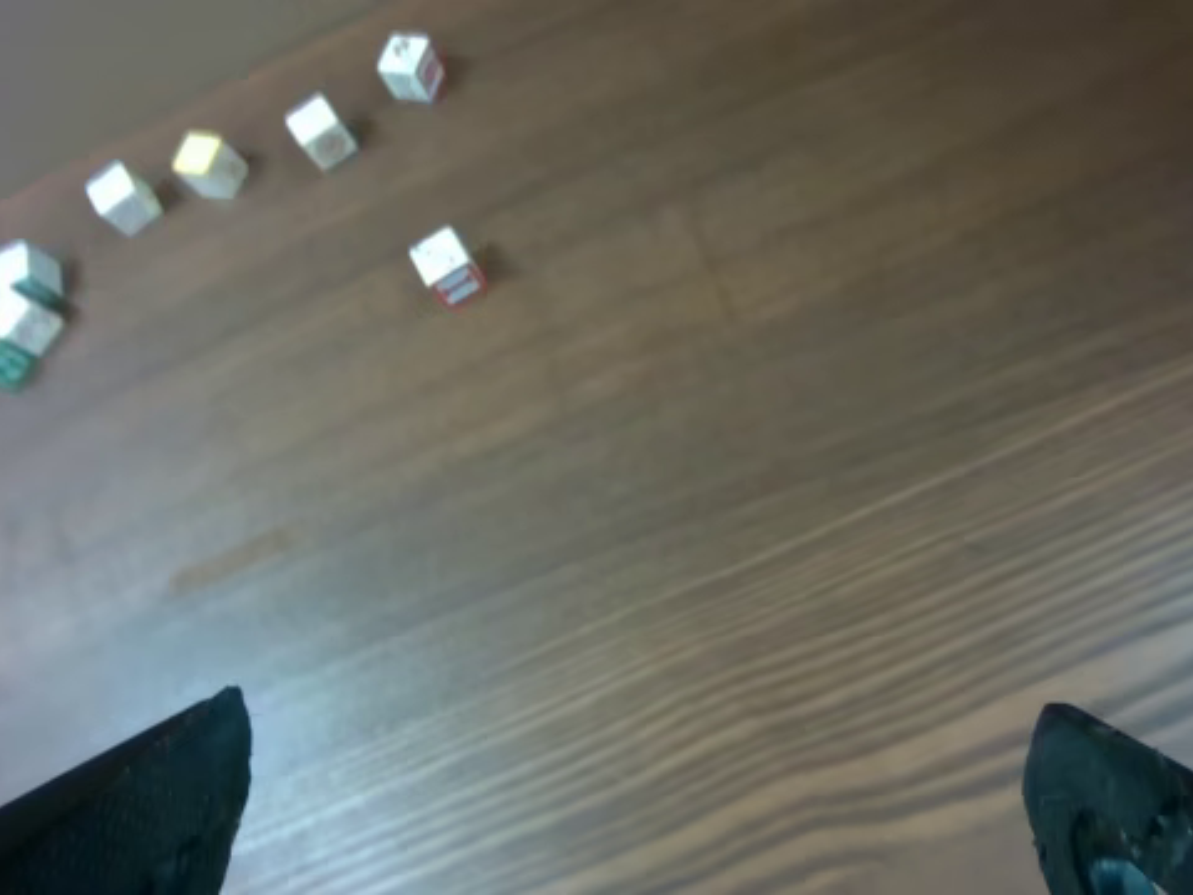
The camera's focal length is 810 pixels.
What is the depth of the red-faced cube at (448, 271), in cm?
47.2
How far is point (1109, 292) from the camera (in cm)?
42.0
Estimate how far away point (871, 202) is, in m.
0.466
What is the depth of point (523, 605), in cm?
42.6
